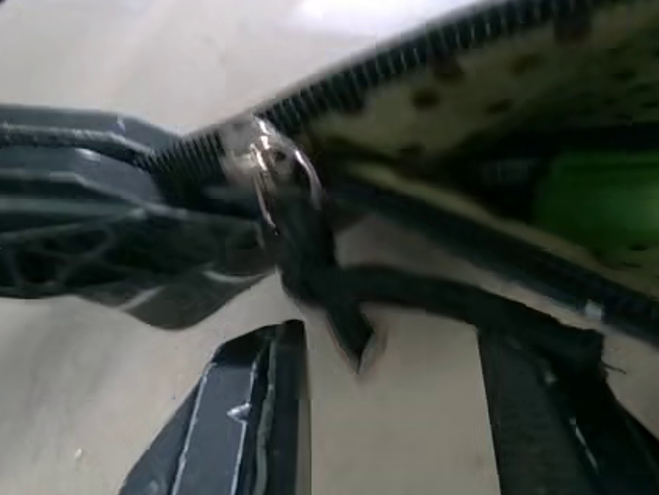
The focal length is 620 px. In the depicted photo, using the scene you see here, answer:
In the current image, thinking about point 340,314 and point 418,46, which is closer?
point 418,46

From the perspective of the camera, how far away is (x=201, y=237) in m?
0.088

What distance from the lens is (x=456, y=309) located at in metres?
0.080

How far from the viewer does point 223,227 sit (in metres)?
0.085

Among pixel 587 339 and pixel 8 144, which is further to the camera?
pixel 8 144

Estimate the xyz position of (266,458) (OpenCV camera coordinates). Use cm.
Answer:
(-0.6, 2.2, 6.2)

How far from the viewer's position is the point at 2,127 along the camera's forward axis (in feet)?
0.326

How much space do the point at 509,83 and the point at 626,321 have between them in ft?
0.097

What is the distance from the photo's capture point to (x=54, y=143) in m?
0.095

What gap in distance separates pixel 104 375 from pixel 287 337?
141 mm

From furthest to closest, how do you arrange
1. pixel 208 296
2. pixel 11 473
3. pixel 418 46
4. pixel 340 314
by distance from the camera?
pixel 11 473, pixel 208 296, pixel 340 314, pixel 418 46

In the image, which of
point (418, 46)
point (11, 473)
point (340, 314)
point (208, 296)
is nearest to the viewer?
point (418, 46)

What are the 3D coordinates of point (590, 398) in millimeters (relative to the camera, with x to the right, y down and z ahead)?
(29, 17, 67)

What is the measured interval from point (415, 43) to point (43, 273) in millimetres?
70

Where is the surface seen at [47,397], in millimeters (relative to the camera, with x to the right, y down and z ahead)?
(-98, 52, 210)

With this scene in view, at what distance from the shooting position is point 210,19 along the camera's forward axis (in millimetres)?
289

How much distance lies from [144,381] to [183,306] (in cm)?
9.2

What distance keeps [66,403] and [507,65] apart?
0.188m

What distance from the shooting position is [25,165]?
0.091m

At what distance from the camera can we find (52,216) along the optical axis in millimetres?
90

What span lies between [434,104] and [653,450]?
0.144 ft

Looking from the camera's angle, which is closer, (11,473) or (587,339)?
(587,339)

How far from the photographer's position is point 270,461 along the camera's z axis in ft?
0.204
